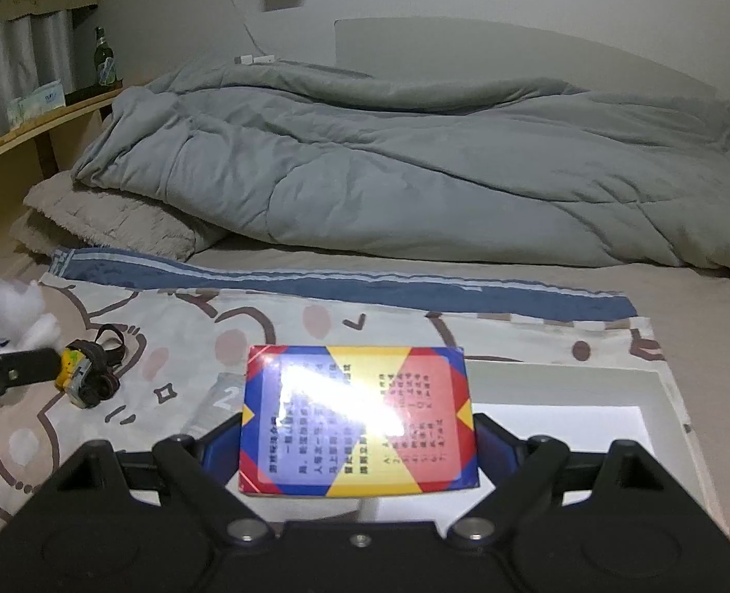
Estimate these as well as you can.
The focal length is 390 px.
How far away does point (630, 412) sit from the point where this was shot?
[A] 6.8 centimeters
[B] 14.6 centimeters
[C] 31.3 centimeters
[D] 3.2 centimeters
C
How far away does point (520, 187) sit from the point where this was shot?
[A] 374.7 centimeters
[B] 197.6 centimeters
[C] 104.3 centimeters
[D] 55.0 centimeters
D
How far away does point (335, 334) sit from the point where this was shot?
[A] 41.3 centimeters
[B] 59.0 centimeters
A
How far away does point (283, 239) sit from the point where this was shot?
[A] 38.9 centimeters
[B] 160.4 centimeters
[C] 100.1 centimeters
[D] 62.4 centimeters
D
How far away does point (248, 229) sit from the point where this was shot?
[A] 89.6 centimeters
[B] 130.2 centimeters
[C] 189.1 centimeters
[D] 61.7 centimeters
D
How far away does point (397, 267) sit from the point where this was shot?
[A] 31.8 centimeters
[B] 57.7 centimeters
B
